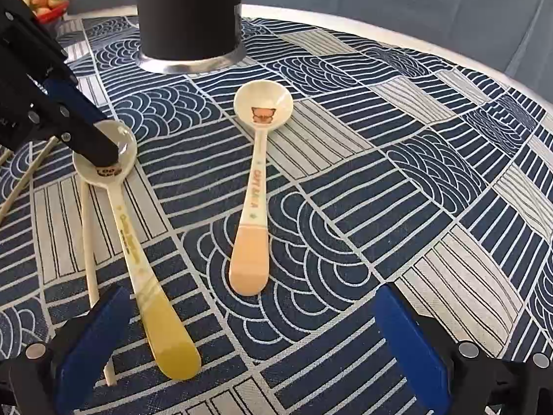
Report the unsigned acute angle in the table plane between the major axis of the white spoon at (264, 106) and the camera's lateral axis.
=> 86 deg
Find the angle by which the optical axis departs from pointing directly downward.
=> 40 deg
